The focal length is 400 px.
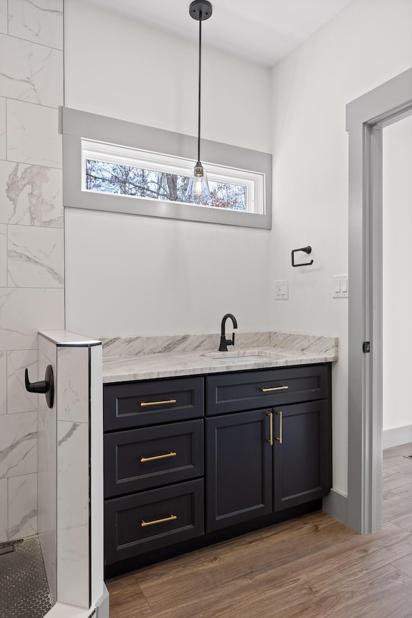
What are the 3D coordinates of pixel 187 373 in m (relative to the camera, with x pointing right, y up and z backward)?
(-0.08, -0.29, -1.80)

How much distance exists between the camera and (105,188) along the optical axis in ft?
7.57

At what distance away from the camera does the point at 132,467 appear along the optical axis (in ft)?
5.54

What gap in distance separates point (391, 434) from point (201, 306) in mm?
1969

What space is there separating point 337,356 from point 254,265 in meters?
0.86

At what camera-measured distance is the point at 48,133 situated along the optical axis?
6.72 ft

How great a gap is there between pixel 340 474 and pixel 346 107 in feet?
6.50

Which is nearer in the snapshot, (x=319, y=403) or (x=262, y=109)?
(x=319, y=403)

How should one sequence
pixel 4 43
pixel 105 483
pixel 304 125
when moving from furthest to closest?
pixel 304 125, pixel 4 43, pixel 105 483

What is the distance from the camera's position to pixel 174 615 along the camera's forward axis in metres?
1.48

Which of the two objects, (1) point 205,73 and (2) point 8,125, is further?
(1) point 205,73

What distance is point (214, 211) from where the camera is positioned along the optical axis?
8.36ft

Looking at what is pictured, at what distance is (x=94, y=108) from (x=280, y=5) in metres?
1.16

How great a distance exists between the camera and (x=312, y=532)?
2041 mm

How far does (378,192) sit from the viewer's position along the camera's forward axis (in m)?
2.05

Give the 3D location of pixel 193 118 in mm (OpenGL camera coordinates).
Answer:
(-78, 1189, -2496)

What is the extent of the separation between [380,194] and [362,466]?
1.40 m

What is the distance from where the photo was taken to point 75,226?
2133 millimetres

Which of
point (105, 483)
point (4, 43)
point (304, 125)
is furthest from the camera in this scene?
point (304, 125)

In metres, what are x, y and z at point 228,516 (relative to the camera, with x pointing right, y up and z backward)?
(0.11, -0.99, -1.90)

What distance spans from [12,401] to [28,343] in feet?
0.95

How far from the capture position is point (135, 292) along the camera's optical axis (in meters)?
2.30

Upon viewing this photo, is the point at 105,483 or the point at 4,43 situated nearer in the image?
the point at 105,483
